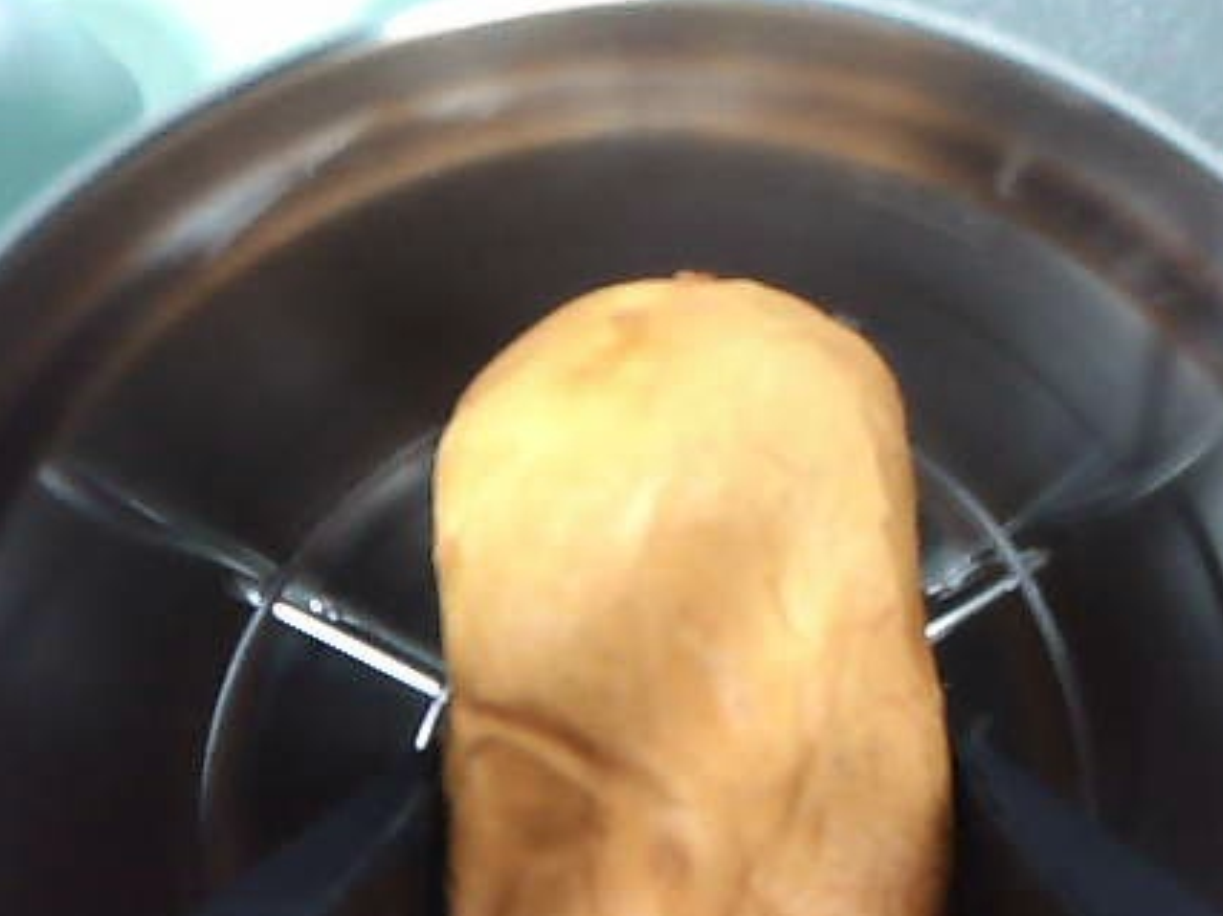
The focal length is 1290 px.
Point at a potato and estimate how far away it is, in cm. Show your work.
Location: (701, 770)
Edge pixels: (445, 753), (939, 707)
Size in pixels = sqrt((939 - 445)^2 + (753 - 707)^2) = 496 px
Real size: about 4.2 cm
Depth = focal length * real size / size in pixels = 1290 * 4.2 / 496 = 10.9 cm
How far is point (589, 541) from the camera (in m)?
0.10
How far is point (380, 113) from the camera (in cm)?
10.8
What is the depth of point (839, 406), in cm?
10.9
